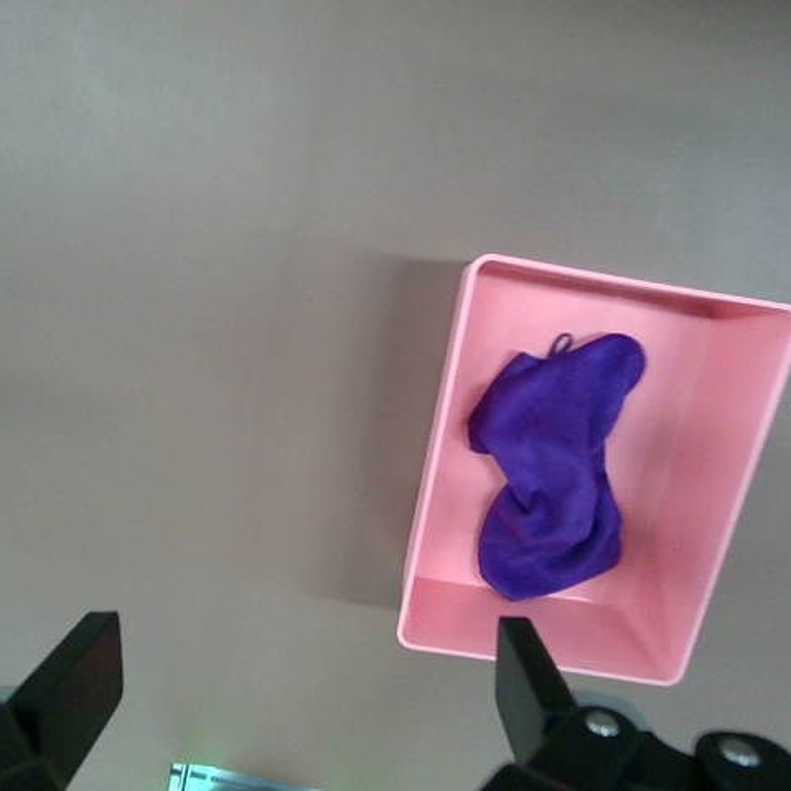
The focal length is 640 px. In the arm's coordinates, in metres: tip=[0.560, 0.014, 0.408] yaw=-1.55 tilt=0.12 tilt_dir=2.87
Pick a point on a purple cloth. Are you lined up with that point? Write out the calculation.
Purple cloth: at (546, 416)
Spot straight below the gripper: (356, 359)
Error right in the picture ≈ 0.162 m
Error up in the picture ≈ -0.046 m
Picture right, in the arm's axes = (cos(yaw), sin(yaw)) = (cos(-1.55), sin(-1.55)) = (0.021, -1.000)
Picture up, in the arm's axes = (-sin(yaw), cos(yaw)) = (1.000, 0.021)
Move = error right × picture right + error up × picture up = 0.162 × (0.021, -1.000) + (-0.046) × (1.000, 0.021) = (-0.043, -0.163) m
New position = tip + move = (0.560, 0.014) + (-0.043, -0.163) = (0.517, -0.149) m
Distance to move = √((-0.043)² + (-0.163)²) = 0.169 m
Lined up (within 0.02 m)? 0.169 ≥ 0.02, so no
